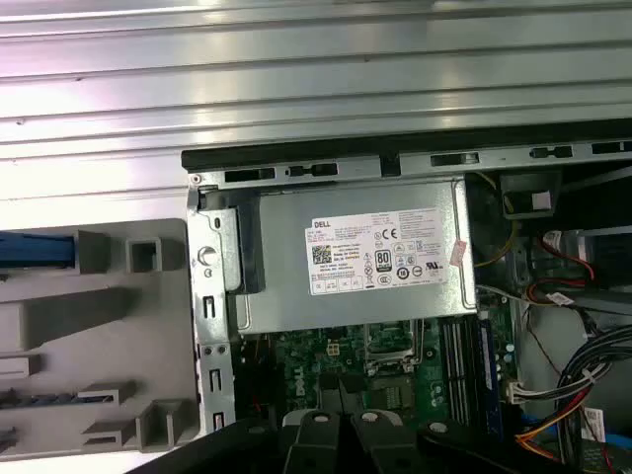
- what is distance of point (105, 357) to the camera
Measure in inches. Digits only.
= 14.2
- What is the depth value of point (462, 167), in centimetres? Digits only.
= 21.4
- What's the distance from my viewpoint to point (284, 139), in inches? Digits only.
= 15.0
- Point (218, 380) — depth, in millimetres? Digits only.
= 202
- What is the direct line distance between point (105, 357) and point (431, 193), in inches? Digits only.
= 12.8
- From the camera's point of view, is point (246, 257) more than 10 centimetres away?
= Yes.
